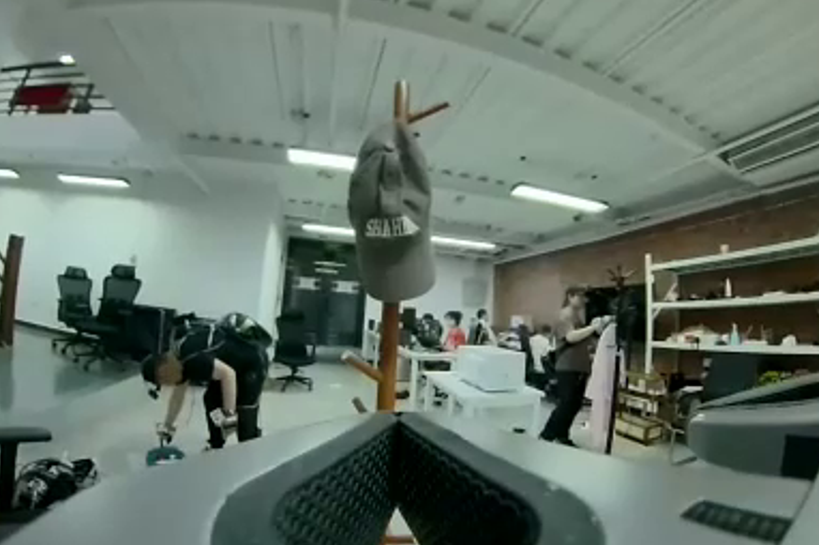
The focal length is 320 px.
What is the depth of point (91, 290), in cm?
337.6
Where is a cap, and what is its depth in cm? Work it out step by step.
Position in the image: (393, 213)
Endpoints: (385, 125), (394, 301)
Size in pixels = sqrt((394 - 385)^2 + (301 - 125)^2) = 176 px
Physical size: about 26.2 cm
Depth = focal length * physical size / size in pixels = 320 * 26.2 / 176 = 47.6 cm
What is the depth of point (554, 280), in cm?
446.2
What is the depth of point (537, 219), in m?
4.519
